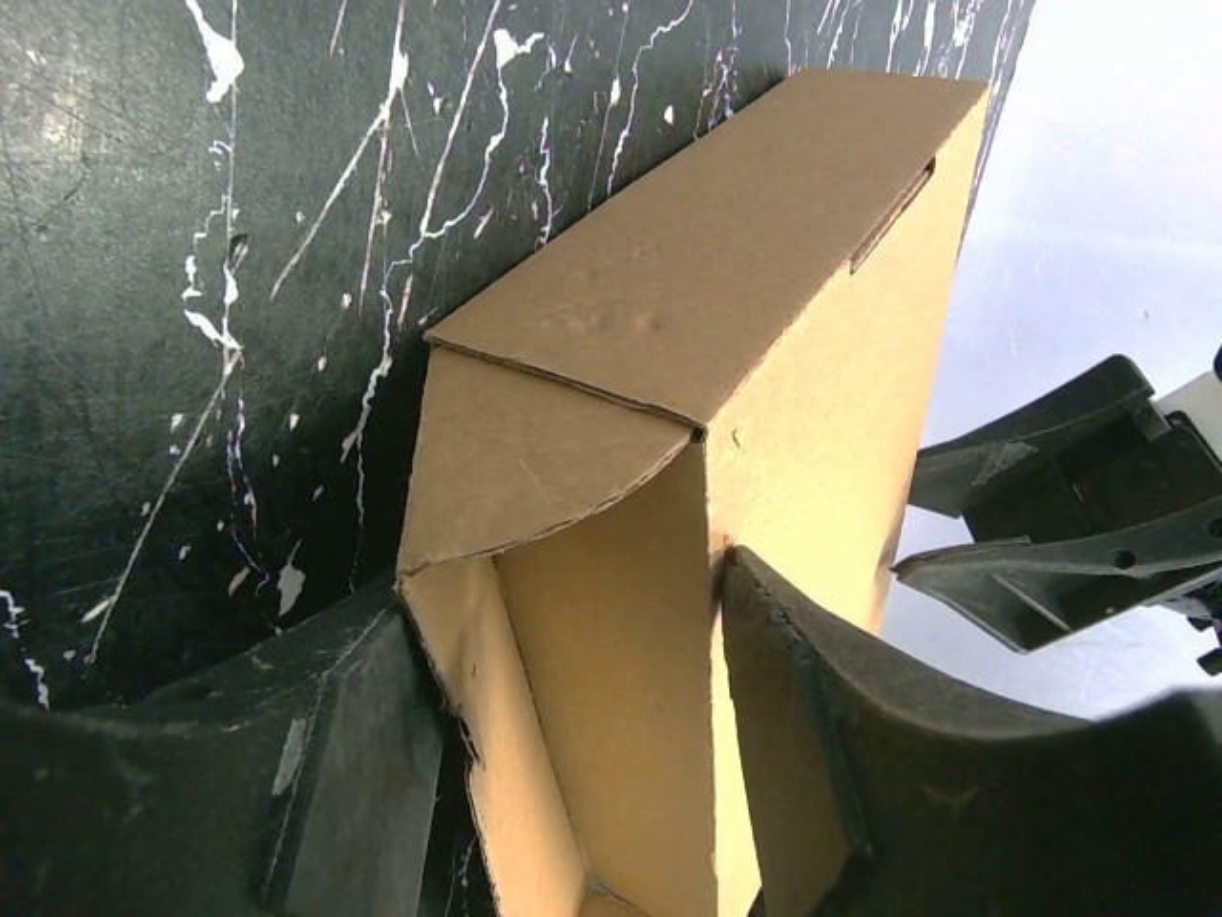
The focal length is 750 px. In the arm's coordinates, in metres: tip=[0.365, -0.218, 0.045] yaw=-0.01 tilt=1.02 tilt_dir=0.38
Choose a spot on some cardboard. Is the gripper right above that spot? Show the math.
Cardboard: pixel (697, 377)
Going straight down, the gripper lands at: (587, 558)
Gap right in the image ≈ 0.004 m
Gap up in the image ≈ 0.043 m
Image right, in the arm's axes = (cos(yaw), sin(yaw)) = (cos(-0.01), sin(-0.01)) = (1.000, -0.010)
Image up, in the arm's axes = (-sin(yaw), cos(yaw)) = (0.010, 1.000)
Move = gap right × image right + gap up × image up = 0.004 × (1.000, -0.010) + 0.043 × (0.010, 1.000) = (0.004, 0.043) m
Target = tip + move = (0.365, -0.218) + (0.004, 0.043) = (0.369, -0.175) m
Distance to move = √(0.004² + 0.043²) = 0.043 m
Lined up (within 0.02 m)? 0.043 ≥ 0.02, so no
